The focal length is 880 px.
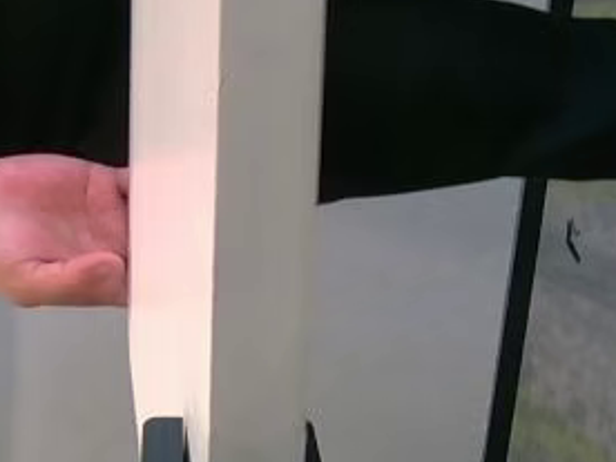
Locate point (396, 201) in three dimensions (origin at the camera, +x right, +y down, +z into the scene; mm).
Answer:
(145, -50, 1529)

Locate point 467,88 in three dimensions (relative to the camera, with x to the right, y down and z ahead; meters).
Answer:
(0.126, -0.115, 0.729)

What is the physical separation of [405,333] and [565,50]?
88.6cm

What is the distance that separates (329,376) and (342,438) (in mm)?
122

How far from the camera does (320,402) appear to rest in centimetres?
156.1

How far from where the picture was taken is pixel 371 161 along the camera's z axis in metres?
0.747

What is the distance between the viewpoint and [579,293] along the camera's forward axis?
1472mm

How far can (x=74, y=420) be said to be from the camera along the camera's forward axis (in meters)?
1.432

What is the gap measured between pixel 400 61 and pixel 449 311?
0.944 meters

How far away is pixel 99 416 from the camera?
56.83 inches

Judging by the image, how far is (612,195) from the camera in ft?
4.597

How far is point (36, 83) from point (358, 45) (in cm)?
25.7

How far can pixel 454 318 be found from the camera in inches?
63.21

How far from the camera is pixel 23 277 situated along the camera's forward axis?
438 millimetres

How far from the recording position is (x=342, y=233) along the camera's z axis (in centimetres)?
151.1

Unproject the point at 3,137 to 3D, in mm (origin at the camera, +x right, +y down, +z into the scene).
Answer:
(-225, -70, 624)

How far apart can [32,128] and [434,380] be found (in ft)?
3.713
